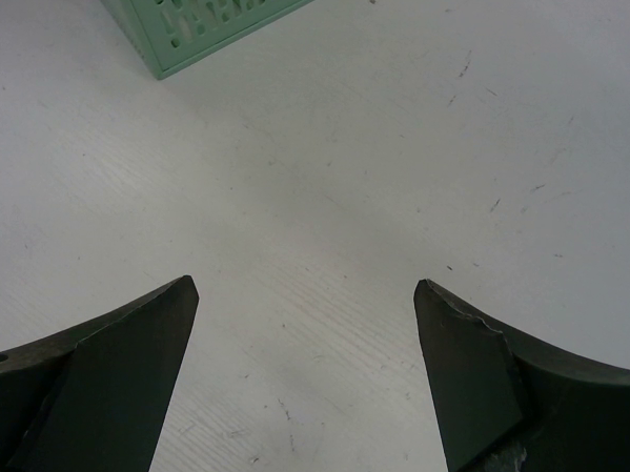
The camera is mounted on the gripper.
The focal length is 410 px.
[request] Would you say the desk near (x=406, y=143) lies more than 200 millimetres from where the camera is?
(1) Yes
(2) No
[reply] (1) Yes
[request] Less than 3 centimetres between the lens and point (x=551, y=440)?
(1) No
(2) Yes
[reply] (1) No
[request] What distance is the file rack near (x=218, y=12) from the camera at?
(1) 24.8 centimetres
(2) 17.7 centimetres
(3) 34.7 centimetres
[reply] (3) 34.7 centimetres
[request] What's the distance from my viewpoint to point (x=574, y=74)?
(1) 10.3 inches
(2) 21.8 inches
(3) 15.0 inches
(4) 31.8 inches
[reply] (3) 15.0 inches
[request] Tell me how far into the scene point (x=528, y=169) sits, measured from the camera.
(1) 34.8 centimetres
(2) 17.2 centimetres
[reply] (1) 34.8 centimetres
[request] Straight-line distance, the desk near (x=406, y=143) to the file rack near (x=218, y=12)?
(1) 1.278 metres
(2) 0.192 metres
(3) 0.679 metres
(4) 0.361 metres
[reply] (2) 0.192 metres
